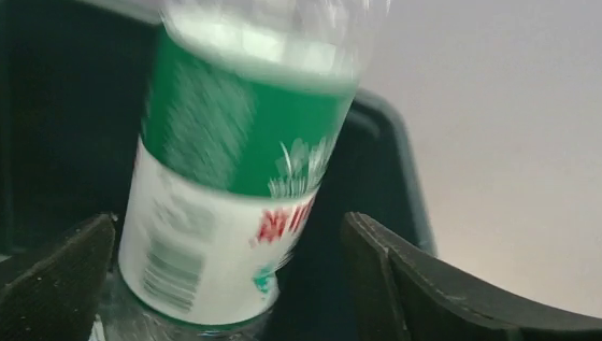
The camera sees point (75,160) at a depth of 35.1 centimetres.
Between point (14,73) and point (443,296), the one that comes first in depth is point (443,296).
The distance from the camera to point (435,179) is 51.4 centimetres.
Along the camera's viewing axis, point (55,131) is 32.3 centimetres out.
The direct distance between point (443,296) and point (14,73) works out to 29.7 centimetres.
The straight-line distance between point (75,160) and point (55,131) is 3.5 centimetres.
